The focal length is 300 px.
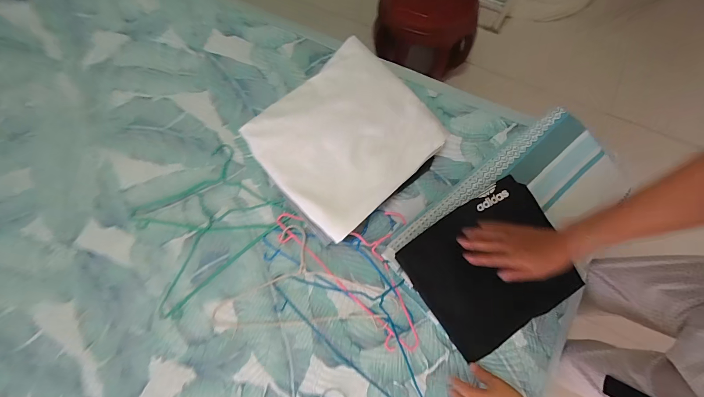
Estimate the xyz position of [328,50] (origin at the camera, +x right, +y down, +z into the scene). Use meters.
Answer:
(-0.062, -0.390, 0.802)

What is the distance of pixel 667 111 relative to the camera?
1.435 meters

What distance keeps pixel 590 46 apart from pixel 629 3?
0.189 meters

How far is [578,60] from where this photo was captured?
1.413 metres

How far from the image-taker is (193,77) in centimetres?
80.5

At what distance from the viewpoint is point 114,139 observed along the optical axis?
2.439 feet

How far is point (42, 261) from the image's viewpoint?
0.687 m

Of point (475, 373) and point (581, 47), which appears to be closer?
point (475, 373)

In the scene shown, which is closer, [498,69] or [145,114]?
[145,114]

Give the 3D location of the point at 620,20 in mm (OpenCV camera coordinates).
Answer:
(1170, -776, 1326)

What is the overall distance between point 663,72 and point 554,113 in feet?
4.234

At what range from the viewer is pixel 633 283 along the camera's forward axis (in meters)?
0.569

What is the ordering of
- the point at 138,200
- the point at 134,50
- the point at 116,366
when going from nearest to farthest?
the point at 116,366 → the point at 138,200 → the point at 134,50

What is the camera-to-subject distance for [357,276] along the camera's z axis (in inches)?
25.90

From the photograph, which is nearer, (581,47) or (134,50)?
(134,50)

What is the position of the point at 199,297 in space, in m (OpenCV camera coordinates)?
(-0.332, 0.214, 0.660)

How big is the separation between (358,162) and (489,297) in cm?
37.5

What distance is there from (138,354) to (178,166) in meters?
0.414

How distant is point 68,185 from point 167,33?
463 millimetres

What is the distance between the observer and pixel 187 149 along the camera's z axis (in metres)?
0.760

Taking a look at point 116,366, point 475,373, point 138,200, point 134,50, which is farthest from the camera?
point 134,50

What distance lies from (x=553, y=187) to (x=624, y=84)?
1283mm

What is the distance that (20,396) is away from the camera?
24.37 inches
